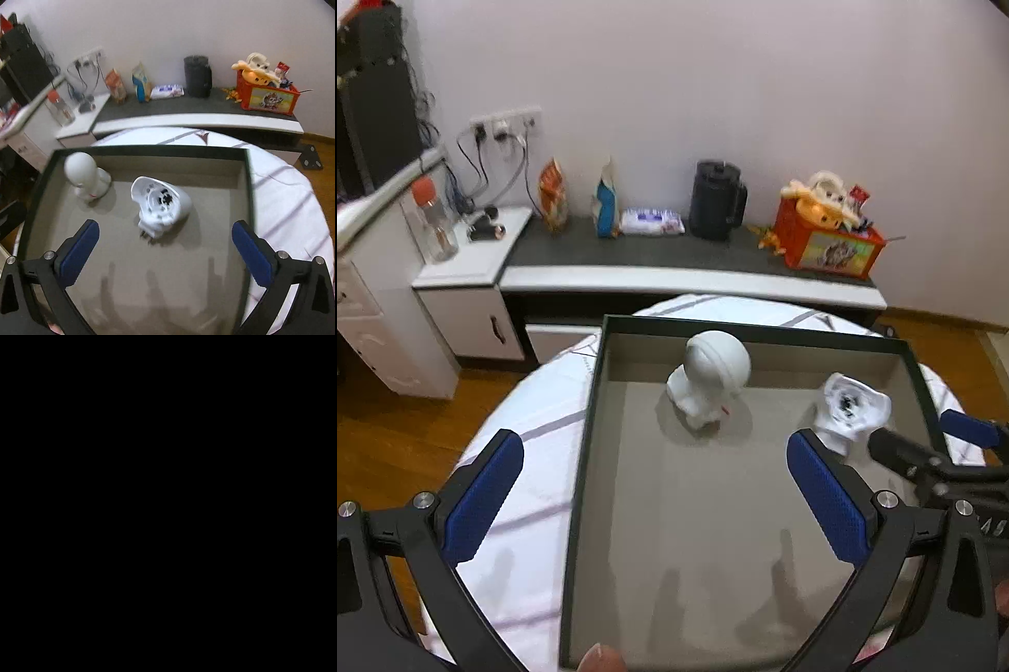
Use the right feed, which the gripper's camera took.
please estimate depth for the dark-rimmed tray at <587, 443>
Report lengths in millimeters. Roughly is fine.
Along the camera's viewing axis, the dark-rimmed tray at <587, 443> is 175 millimeters out.
Could you estimate how far the low dark-topped bench at <691, 258> is from the camera (millimeters)? Roughly is fine.
The estimated depth of the low dark-topped bench at <691, 258> from the camera is 895 millimeters.
How far is the black jug at <717, 199> from me, looking through this camera (millimeters)? Roughly is fine.
The camera sees the black jug at <717, 199> at a depth of 847 millimeters.
What's the range from the camera to the red toy box at <830, 238> (millimeters)? Roughly is fine.
From the lens, the red toy box at <830, 238> is about 841 millimeters away.
Which sits further from the lens, the point at <699, 259> or the point at <696, 435>?
Of the two, the point at <696, 435> and the point at <699, 259>, the farther is the point at <699, 259>.
From where the camera stands, is the point at <517, 368> or the point at <475, 109> closer?
Checking the point at <517, 368> against the point at <475, 109>, the one with less depth is the point at <475, 109>.
Now find how far the low dark-topped bench at <691, 258> is from the point at <798, 259>. Report lengths in millimeters. Roughly is fine.
The vector from the point at <798, 259> to the low dark-topped bench at <691, 258> has a length of 334 millimeters.
depth of the point at <514, 284>
Report lengths in millimeters. Roughly is fine.
The z-distance from the camera to the point at <514, 284> is 771 millimeters.
